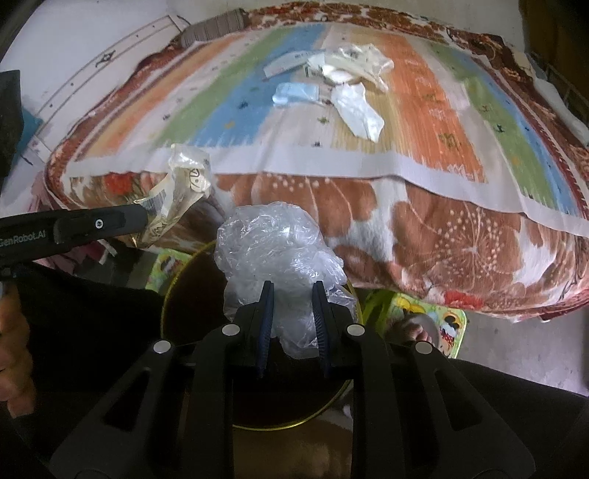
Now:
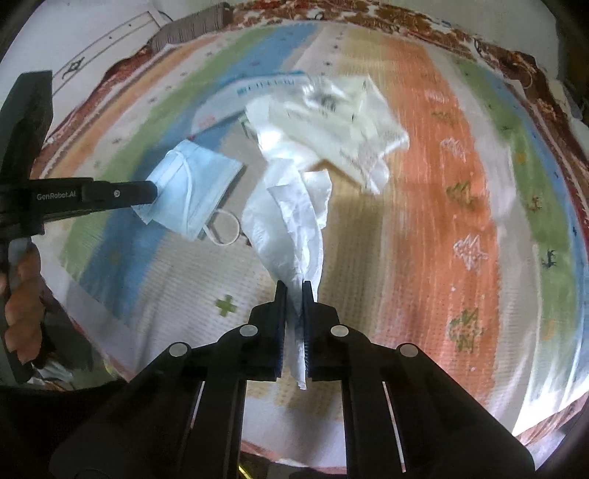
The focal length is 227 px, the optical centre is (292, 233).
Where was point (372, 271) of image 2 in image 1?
[389, 113]
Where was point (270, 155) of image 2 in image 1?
[329, 75]
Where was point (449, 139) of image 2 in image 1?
[420, 78]
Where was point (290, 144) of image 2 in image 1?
[338, 71]
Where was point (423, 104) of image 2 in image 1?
[403, 65]
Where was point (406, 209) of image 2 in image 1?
[400, 99]
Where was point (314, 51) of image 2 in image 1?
[329, 41]
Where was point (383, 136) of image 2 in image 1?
[382, 63]
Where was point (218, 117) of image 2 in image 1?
[285, 68]
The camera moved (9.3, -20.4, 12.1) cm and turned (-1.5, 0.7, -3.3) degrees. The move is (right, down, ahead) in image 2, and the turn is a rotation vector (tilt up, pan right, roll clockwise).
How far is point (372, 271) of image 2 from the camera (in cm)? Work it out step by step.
Match in image 1: (389, 113)
Lens distortion: too large to triangulate
Depth by eye ≈ 15.5 cm
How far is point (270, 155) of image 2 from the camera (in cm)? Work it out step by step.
Match in image 1: (329, 75)
Lens distortion: too large to triangulate
Depth by eye ≈ 18.4 cm
